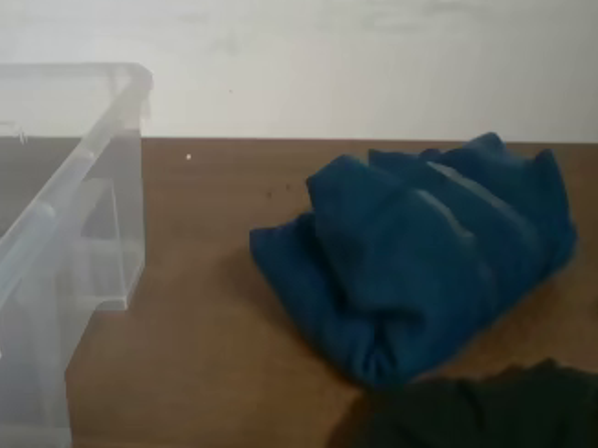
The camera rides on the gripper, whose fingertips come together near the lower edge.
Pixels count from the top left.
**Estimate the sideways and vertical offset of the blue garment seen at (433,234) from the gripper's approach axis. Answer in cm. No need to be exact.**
It's 9 centimetres to the right and 7 centimetres down.

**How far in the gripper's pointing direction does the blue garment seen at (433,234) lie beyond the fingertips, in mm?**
I'd say 201 millimetres.

